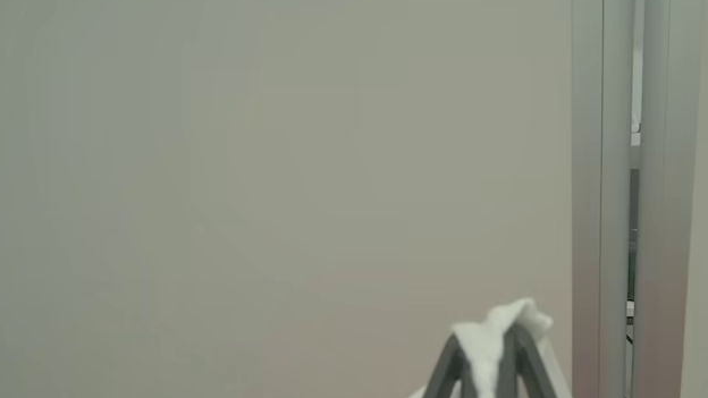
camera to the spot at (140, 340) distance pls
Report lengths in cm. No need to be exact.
55 centimetres

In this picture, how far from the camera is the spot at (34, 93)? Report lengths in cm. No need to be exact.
55 centimetres

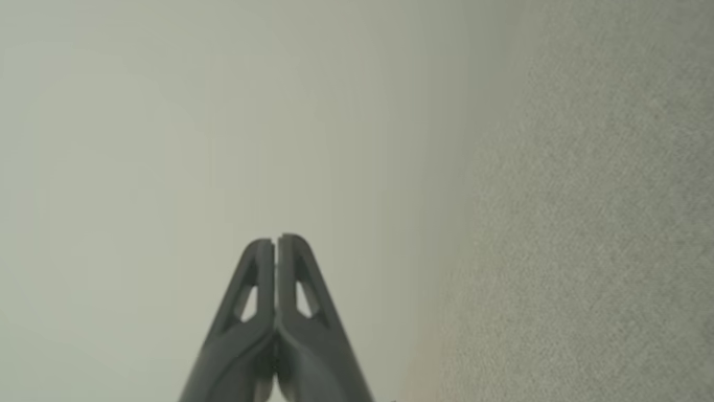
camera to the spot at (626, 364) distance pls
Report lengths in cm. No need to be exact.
23 centimetres

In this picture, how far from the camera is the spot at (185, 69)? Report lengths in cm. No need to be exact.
56 centimetres

